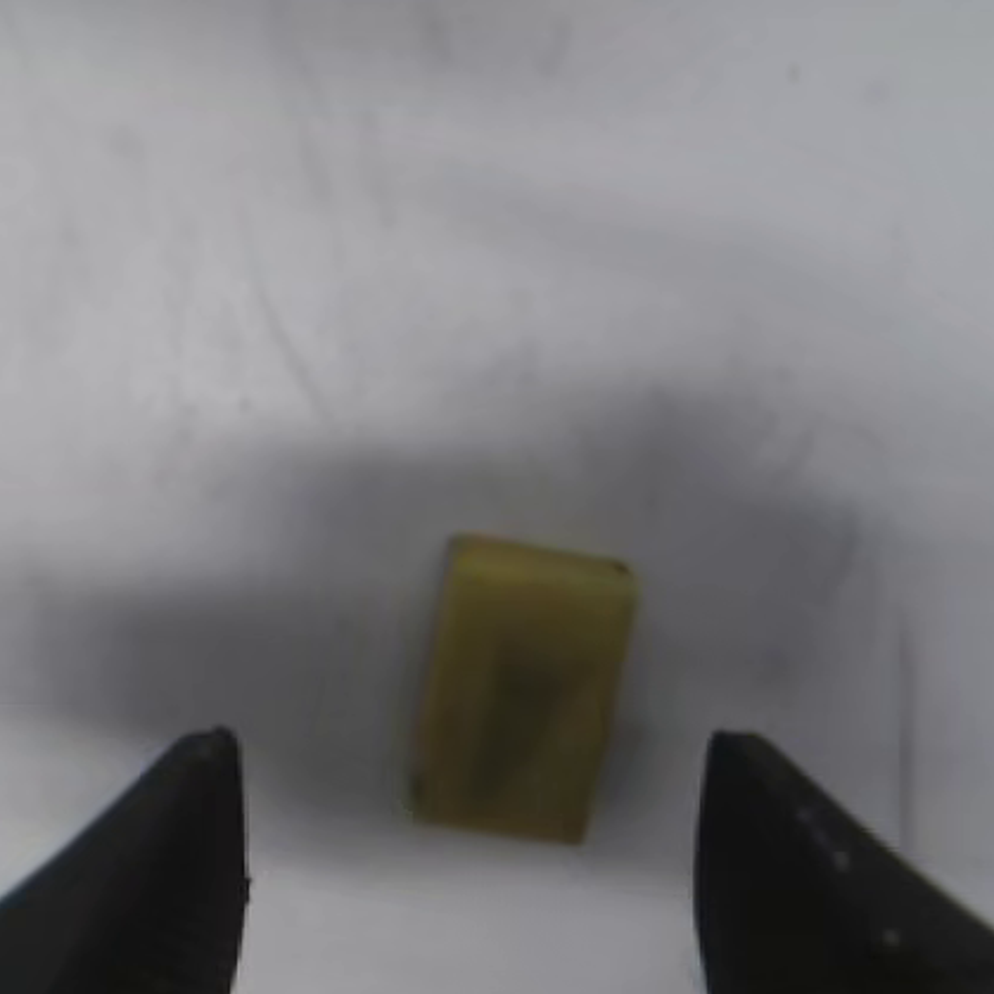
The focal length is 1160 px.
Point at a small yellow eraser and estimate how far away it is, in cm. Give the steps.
Pixel: (527, 682)
Edge pixels: (497, 833), (547, 545)
Apparent size = √((547 - 497)² + (833 - 545)²) = 292 px
True size ≈ 3.3 cm
Depth = focal length × true size / apparent size = 1160 × 3.3 / 292 = 13.1 cm
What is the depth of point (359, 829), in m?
0.144
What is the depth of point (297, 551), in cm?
13.6
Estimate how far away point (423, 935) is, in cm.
14.8
